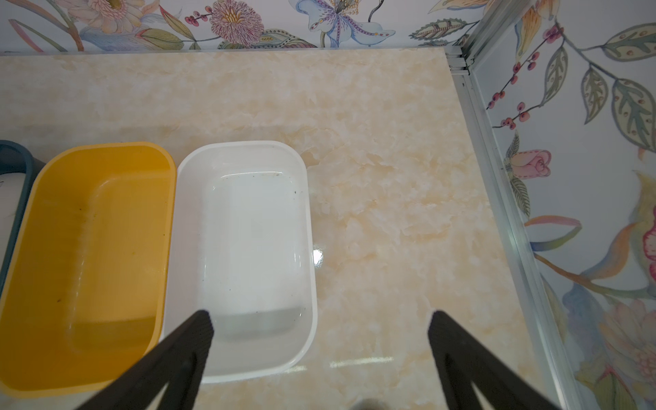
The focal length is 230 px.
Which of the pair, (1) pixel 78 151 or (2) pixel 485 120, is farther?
(2) pixel 485 120

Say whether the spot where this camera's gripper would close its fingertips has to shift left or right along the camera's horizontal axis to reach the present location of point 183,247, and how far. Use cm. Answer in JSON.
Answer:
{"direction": "left", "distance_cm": 16.9}

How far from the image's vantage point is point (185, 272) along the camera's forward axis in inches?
11.10

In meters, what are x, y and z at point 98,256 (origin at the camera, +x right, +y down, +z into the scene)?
(-0.296, 0.074, 0.305)

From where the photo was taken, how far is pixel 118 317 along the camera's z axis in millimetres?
287

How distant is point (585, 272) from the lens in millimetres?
323

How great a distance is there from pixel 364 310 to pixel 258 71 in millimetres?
406

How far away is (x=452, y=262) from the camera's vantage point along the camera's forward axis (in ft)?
1.101

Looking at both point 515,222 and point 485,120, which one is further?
point 485,120

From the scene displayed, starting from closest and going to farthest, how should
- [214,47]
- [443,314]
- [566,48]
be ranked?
[443,314] → [566,48] → [214,47]

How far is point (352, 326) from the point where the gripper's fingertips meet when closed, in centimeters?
24.0

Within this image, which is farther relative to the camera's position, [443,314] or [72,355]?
[72,355]

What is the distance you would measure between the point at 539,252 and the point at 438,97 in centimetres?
30.1

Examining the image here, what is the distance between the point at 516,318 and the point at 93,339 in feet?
1.801

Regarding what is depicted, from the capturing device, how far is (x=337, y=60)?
43.2 cm

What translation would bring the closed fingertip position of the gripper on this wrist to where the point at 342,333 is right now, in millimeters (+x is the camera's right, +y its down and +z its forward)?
(29, 117, 206)

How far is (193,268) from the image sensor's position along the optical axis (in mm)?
299

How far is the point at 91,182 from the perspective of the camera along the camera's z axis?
319 mm

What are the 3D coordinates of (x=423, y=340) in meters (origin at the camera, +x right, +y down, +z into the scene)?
(0.137, 0.177, 0.304)

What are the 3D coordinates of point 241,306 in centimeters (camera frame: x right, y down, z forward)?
(-10.4, 13.4, 30.1)

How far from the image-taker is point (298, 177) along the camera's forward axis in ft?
1.089

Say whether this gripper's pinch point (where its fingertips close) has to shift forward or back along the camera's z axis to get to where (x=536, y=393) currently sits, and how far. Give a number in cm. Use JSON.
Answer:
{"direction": "back", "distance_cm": 3.8}

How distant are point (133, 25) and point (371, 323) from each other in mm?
590

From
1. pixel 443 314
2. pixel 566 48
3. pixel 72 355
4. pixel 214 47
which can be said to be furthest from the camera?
pixel 214 47

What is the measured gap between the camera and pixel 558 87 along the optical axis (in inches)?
13.54

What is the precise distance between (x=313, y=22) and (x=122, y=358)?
539mm
